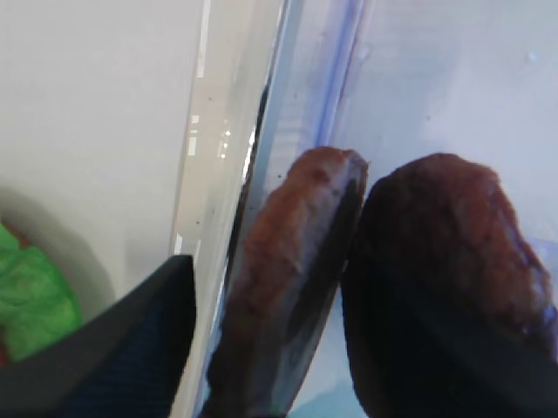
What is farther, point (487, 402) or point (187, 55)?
point (187, 55)

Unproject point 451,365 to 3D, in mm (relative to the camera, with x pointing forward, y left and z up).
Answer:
(69, -27, -27)

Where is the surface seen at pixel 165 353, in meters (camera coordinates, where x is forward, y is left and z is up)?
(0.094, 0.025, -0.035)

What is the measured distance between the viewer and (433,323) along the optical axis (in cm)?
8.2

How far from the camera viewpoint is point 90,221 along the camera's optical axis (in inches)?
6.44

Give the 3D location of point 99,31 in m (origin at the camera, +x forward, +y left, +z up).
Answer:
(0.150, 0.063, 0.057)

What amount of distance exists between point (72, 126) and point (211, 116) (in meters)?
0.05

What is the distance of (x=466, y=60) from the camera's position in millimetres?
166

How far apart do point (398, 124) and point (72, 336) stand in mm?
136

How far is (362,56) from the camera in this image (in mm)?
162

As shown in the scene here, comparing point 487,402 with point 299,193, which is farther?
point 299,193

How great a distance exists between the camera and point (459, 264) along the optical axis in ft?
0.30

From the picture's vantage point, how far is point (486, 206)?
91 millimetres

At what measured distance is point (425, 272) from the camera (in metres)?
0.10

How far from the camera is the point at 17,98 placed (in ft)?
0.50

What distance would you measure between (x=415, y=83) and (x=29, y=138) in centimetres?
14.6

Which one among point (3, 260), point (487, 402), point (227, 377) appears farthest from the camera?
point (3, 260)

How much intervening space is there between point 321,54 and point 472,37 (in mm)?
59

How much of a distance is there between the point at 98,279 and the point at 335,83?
12.0cm

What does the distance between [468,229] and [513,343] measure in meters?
0.03

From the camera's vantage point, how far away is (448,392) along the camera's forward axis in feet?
0.23

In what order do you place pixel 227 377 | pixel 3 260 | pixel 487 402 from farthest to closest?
pixel 3 260 → pixel 227 377 → pixel 487 402
